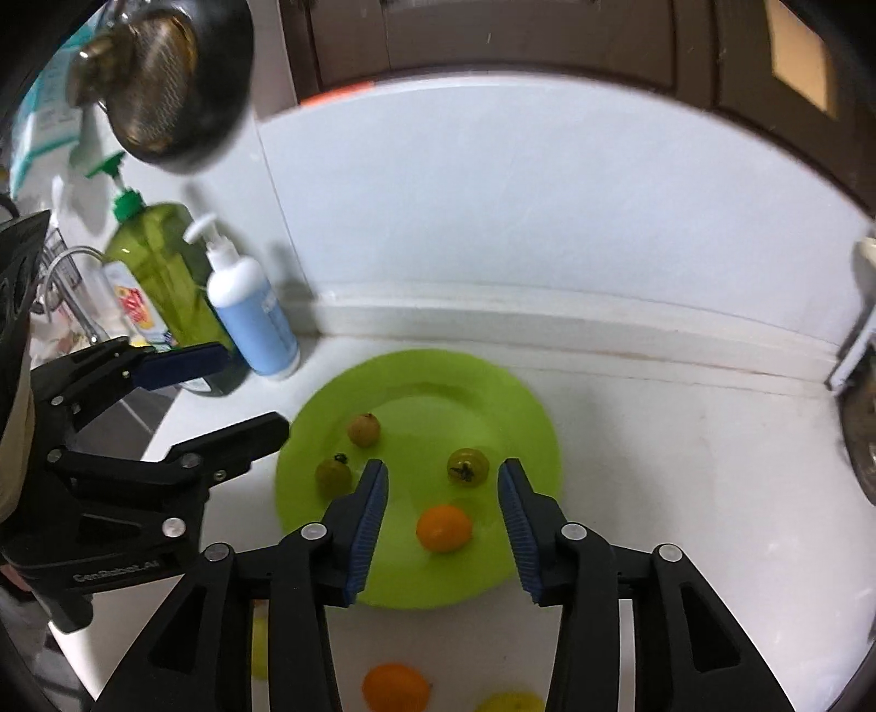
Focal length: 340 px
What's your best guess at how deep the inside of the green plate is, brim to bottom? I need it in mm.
16

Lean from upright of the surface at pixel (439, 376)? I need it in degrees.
70

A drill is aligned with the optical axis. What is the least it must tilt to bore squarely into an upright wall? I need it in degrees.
45

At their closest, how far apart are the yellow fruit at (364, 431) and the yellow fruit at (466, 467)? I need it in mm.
63

